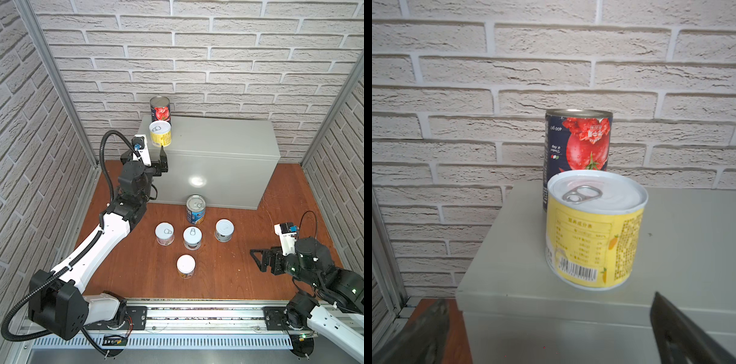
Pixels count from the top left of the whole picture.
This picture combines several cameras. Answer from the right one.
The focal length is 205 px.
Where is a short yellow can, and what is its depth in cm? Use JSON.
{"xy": [594, 230], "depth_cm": 13.3}
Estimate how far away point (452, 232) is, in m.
0.506
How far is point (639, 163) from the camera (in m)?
0.446
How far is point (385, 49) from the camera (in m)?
0.359
